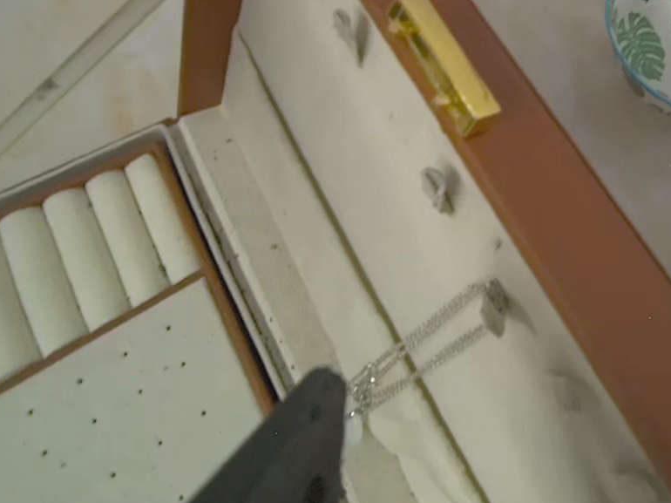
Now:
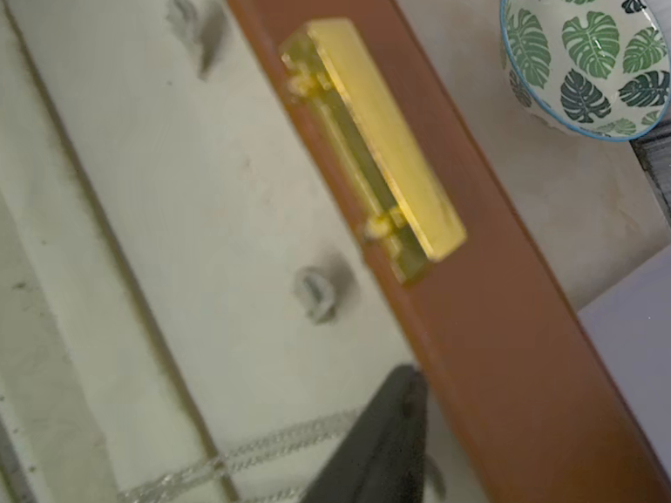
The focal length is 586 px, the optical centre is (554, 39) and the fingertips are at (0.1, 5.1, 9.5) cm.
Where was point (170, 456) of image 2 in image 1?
[372, 349]
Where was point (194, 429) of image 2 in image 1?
[385, 326]
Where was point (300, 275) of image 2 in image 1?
[422, 173]
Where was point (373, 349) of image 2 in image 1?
[482, 228]
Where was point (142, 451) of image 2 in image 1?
[356, 349]
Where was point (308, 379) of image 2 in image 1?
[446, 263]
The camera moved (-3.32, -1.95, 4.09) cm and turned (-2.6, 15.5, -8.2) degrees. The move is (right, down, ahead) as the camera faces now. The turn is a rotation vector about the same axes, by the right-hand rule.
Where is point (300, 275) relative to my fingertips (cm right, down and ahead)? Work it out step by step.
Match in image 1: (422, 173)
Lens distortion: small
With the camera's turn undone = (422, 173) rotated by (2.6, -15.5, 8.2) degrees = (224, 124)
Parallax in y = 124 − 275 = -151 px
Pixels from centre = 124 − 39 = 85 px
Depth = (focal length × move down − pixels from centre × move ahead) / parallax = (586 × (-1.95) − 85 × 4.09) / (-151) = (-1142.7 − 347.65) / (-151) = -1490.35 / (-151) = 9.9 cm
Right of the camera ≈ -4.3 cm
Down from the camera ≈ 3.7 cm
Offset = (right, down, depth) − fingertips = (-4.3, 3.7, 9.9) − (0.1, 5.1, 9.5) = (-4.4, -1.4, 0.4) cm
Would closing now pinch that exact spot? maybe
